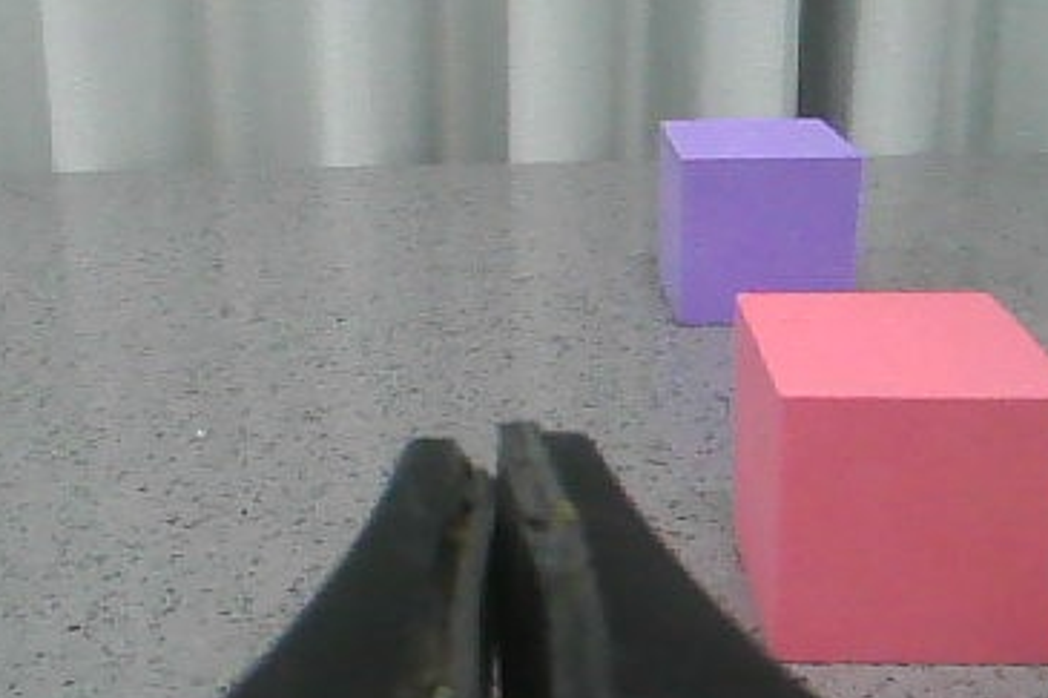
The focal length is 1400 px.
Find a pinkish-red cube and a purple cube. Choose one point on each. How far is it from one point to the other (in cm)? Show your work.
Pinkish-red cube: at (905, 417), depth ≈ 27.9 cm
Purple cube: at (759, 193), depth ≈ 47.5 cm
Gap in the image plane ≈ 4.7 cm
Depth gap = 47.5 - 27.9 = 19.6 cm
Distance = sqrt(gap in the image plane^2 + depth gap^2) = sqrt(4.7^2 + 19.6^2) = 20.2 cm
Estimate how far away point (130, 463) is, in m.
0.393
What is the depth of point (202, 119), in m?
0.747
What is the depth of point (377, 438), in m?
0.406
